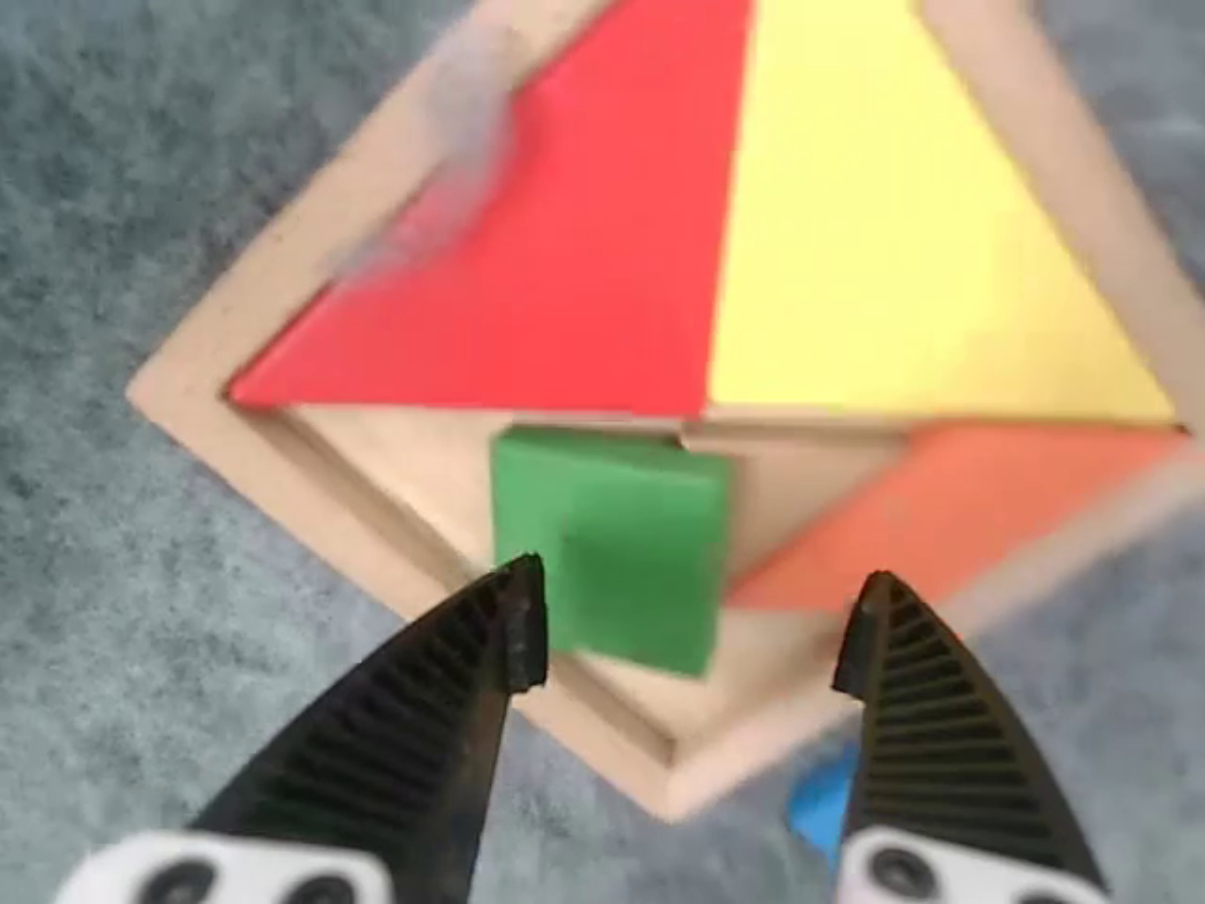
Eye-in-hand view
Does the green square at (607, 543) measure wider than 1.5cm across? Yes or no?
yes
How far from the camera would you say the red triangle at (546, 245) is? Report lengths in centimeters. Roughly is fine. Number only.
11
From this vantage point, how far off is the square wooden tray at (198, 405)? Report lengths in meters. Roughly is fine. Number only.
0.12
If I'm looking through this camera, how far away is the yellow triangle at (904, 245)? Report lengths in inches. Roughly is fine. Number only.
4
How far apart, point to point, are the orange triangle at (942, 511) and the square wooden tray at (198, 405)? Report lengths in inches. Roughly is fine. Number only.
4
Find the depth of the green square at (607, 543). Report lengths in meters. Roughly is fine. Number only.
0.13
